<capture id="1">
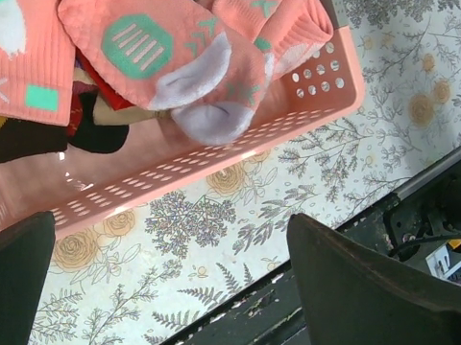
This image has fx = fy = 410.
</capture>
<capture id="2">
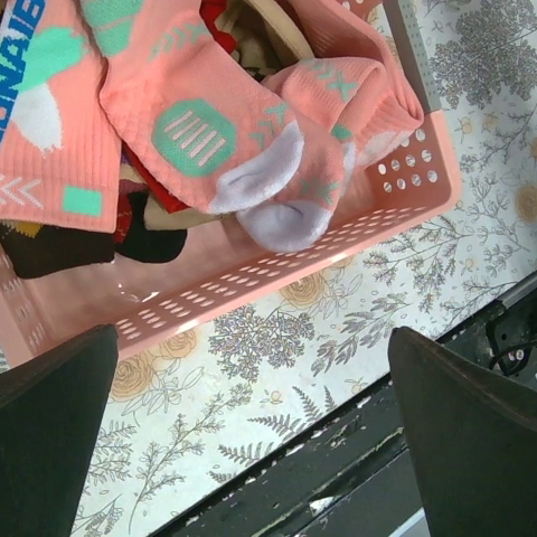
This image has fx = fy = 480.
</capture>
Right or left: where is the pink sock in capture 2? left
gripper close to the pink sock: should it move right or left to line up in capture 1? left
